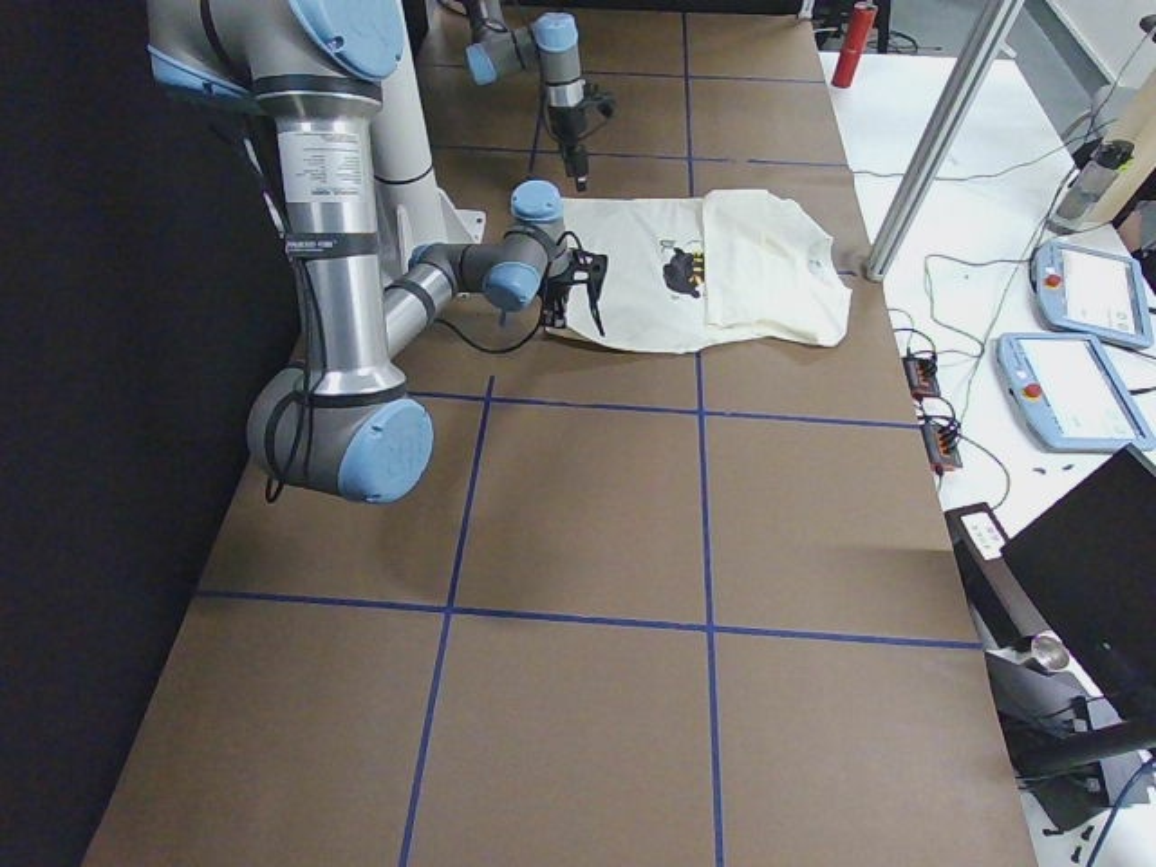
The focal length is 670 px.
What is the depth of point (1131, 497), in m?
0.789
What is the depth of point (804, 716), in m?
0.936
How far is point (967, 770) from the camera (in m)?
0.896
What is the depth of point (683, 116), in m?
1.803
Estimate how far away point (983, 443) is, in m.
1.320
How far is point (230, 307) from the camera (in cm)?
116.4
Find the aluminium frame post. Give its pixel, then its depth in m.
(988, 31), 1.020 m
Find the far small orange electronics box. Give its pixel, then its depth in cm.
(920, 371), 138.1 cm
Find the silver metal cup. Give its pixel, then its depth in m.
(1048, 647), 1.067 m
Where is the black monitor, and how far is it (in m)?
(1088, 562), 0.864 m
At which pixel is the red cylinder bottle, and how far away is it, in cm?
(862, 26), 194.6 cm
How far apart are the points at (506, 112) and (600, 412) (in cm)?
102.7
